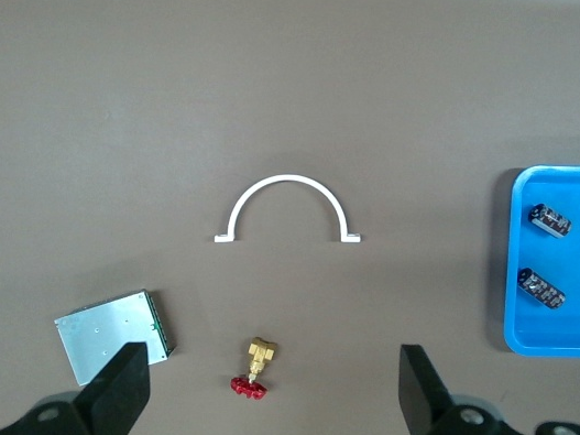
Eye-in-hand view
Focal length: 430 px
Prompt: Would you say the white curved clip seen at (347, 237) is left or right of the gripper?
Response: right

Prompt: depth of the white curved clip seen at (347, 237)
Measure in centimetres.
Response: roughly 57.8 centimeters

